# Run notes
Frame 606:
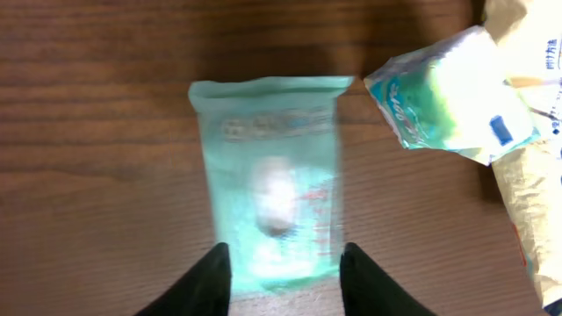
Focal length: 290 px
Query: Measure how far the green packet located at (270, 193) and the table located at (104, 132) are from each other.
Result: approximately 103 mm
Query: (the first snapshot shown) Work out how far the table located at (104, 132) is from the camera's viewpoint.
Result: approximately 164 mm
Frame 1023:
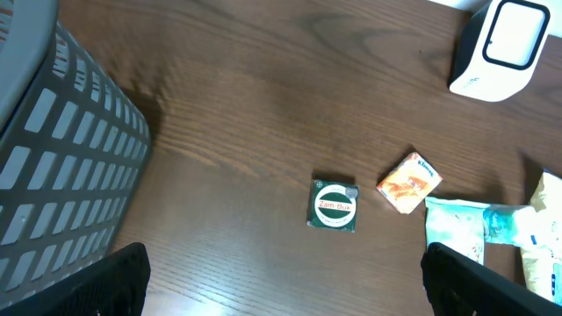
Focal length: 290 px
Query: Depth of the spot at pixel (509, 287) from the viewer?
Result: approximately 65 mm
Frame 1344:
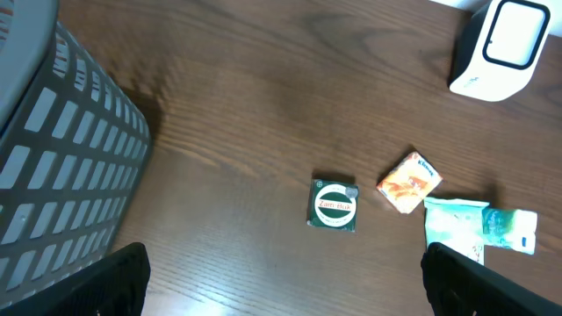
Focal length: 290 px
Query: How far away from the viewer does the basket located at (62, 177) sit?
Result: approximately 213 mm
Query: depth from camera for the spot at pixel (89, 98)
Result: approximately 214 mm
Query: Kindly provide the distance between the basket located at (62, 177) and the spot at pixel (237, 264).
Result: approximately 244 mm
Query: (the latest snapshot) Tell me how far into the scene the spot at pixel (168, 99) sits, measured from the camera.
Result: approximately 416 mm
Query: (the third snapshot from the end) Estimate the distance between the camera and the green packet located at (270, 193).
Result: approximately 173 mm
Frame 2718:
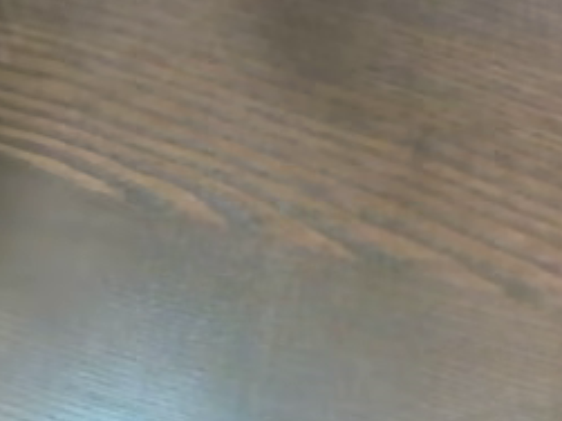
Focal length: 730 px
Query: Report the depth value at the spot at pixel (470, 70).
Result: approximately 428 mm
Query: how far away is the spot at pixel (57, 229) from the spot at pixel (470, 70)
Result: approximately 256 mm
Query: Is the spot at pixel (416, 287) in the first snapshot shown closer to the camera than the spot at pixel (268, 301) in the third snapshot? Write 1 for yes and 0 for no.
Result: 1
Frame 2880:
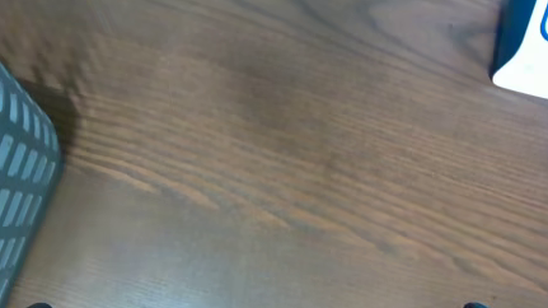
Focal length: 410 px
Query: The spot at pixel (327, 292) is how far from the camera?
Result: approximately 400 mm
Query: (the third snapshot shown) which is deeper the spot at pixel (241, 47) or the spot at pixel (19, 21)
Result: the spot at pixel (241, 47)
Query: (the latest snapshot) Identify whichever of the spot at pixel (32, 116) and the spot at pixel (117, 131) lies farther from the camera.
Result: the spot at pixel (117, 131)
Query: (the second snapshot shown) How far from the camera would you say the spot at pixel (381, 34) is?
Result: approximately 452 mm
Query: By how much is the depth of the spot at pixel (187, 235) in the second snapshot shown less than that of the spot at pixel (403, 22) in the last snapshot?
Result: 81 mm
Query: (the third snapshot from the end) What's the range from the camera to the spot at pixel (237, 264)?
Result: approximately 390 mm
